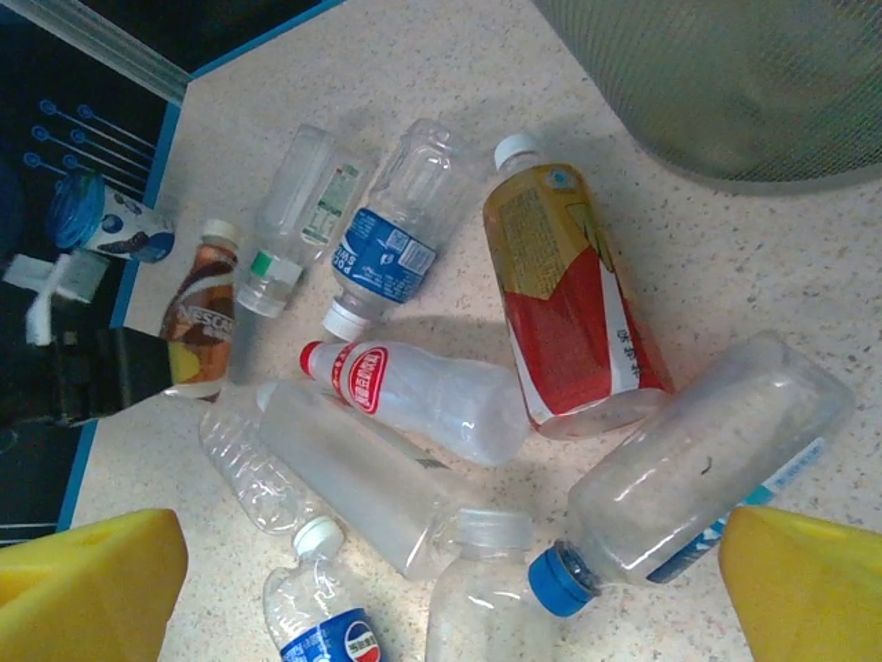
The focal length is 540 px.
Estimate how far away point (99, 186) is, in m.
0.597
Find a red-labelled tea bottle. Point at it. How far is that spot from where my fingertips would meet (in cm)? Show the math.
Where the fingertips would meet: pixel (451, 537), depth ≈ 9.3 cm
Red-labelled tea bottle: pixel (565, 305), depth ≈ 25.9 cm
Ahead = object depth - fingertip depth = 25.9 - 9.3 = 16.6 cm
Right of the fingertips ≈ 5.7 cm
Down from the fingertips ≈ -4.9 cm
Distance = sqrt(ahead^2 + right^2 + down^2) = sqrt(16.6^2 + 5.7^2 + (-4.9)^2) = 18.2 cm
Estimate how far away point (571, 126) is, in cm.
36.2
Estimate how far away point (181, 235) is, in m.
0.658
